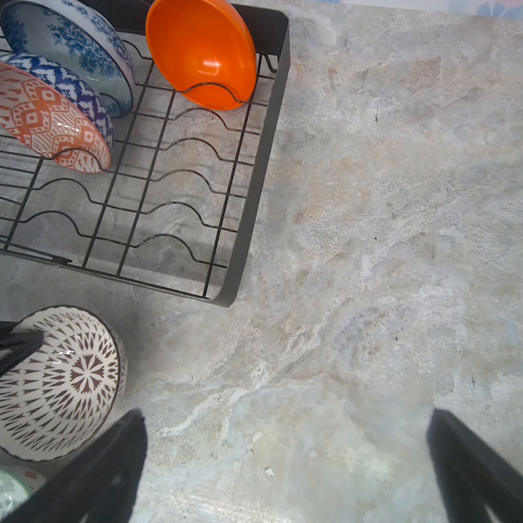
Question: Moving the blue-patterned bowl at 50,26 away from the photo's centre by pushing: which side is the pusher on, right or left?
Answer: right

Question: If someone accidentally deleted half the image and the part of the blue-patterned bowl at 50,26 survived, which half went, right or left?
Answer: right

